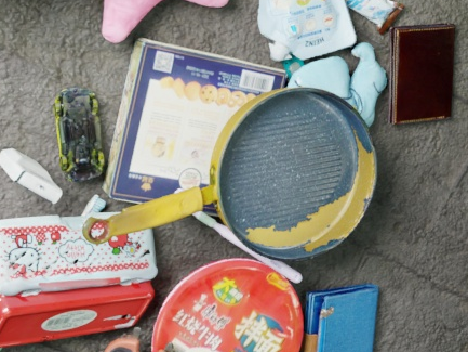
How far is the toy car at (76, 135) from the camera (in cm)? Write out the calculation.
Edge pixels: (72, 87), (85, 181)
Actual span parallel to the image plane ≈ 10.5 cm
Apparent span = √((85 - 72)² + (181 - 87)²) = 95 px
Focal length ≈ 990 px
Depth = focal length · actual span / apparent span = 990 · 10.5 / 95 = 109.4 cm
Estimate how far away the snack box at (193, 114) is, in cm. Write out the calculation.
Edge pixels: (173, 44), (137, 203)
Actual span parallel to the image plane ≈ 18.6 cm
Apparent span = √((173 - 137)² + (203 - 44)²) = 163 px
Depth = focal length · actual span / apparent span = 990 · 18.6 / 163 = 113.0 cm
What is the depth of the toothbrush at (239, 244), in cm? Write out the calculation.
Edge pixels: (194, 212), (301, 281)
Actual span parallel to the image plane ≈ 14.6 cm
Apparent span = √((301 - 194)² + (281 - 212)²) = 127 px
Depth = focal length · actual span / apparent span = 990 · 14.6 / 127 = 113.8 cm
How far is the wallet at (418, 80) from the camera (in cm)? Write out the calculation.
Edge pixels: (423, 25), (422, 121)
Actual span parallel to the image plane ≈ 12.0 cm
Apparent span = √((423 - 422)² + (121 - 25)²) = 96 px
Depth = focal length · actual span / apparent span = 990 · 12.0 / 96 = 123.8 cm
